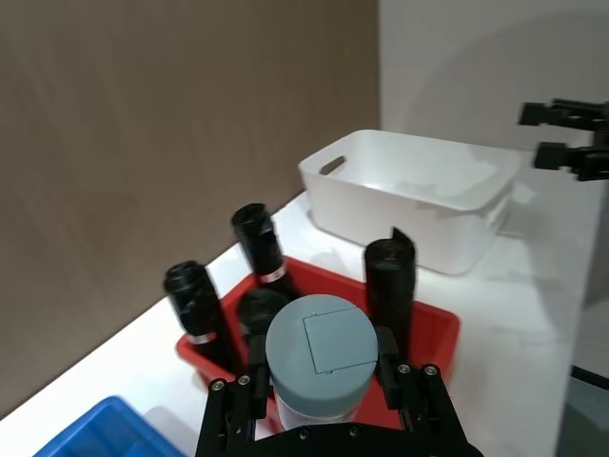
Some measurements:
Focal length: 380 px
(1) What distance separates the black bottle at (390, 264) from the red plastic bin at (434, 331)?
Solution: I'd say 131 mm.
